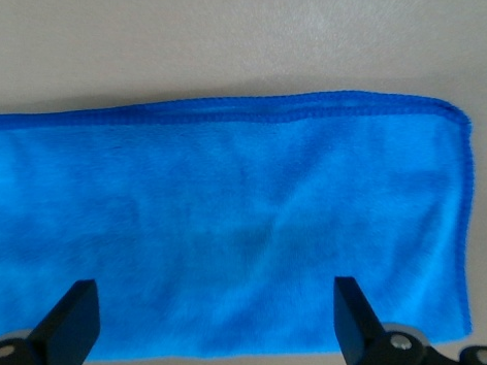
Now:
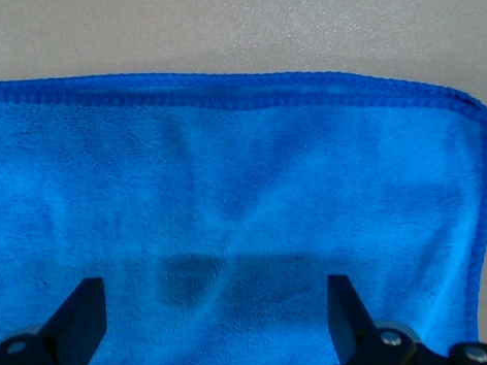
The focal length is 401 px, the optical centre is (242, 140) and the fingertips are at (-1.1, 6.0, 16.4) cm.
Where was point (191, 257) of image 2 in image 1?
[245, 234]
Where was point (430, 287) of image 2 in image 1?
[428, 248]
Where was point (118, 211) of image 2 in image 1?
[188, 203]
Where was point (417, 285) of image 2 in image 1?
[417, 247]
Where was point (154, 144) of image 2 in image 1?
[215, 151]
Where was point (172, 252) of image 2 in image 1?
[231, 231]
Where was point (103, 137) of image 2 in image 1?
[176, 147]
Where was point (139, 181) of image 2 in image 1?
[204, 179]
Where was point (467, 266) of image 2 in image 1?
[456, 232]
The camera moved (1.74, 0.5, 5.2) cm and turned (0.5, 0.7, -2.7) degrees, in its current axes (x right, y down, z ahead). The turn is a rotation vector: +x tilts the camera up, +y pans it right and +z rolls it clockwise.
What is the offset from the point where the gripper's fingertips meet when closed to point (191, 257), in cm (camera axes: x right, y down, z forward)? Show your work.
Match in image 1: (245, 234)
Lens distortion: small
Corrected for the turn = (245, 234) rotated by (-0.5, -0.7, 2.7) degrees = (236, 238)
Parallax in x = 236 - 191 = 45 px
Pixels from centre = 236 - 242 = -6 px
Depth = (focal length · move right - pixels from centre · move ahead) / parallax = (401 · 1.74 - (-6) · 5.2) / 45 = (697.74 - (-31.2)) / 45 = 728.94 / 45 = 16.2 cm
Right of the camera = (x - centre x) · depth / focal length = (191 - 242) · 16.2 / 401 = -2.1 cm
Down from the camera = (y - centre y) · depth / focal length = (257 - 140) · 16.2 / 401 = 4.7 cm
Offset = (right, down, depth) - fingertips = (-2.1, 4.7, 16.2) - (-1.1, 6.0, 16.4) = (-1.0, -1.3, -0.2) cm
Would closing now pinch that exact spot? maybe
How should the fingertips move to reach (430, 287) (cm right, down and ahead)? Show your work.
Match in image 1: (428, 248)
Lens distortion: small
Corrected for the turn = (428, 248) rotated by (-0.5, -0.7, 2.7) degrees = (417, 260)
Parallax in y = 260 - 287 = -27 px
Pixels from centre = 260 - 140 = 120 px
Depth = (focal length · move down - pixels from centre · move ahead) / parallax = (401 · 0.5 - 120 · 5.2) / (-27) = (200.5 - 624) / (-27) = -423.5 / (-27) = 15.7 cm
Right of the camera = (x - centre x) · depth / focal length = (430 - 242) · 15.7 / 401 = 7.4 cm
Down from the camera = (y - centre y) · depth / focal length = (287 - 140) · 15.7 / 401 = 5.8 cm
Offset = (right, down, depth) - fingertips = (7.4, 5.8, 15.7) - (-1.1, 6.0, 16.4) = (8.5, -0.2, -0.7) cm
Would closing now pinch that exact spot? no
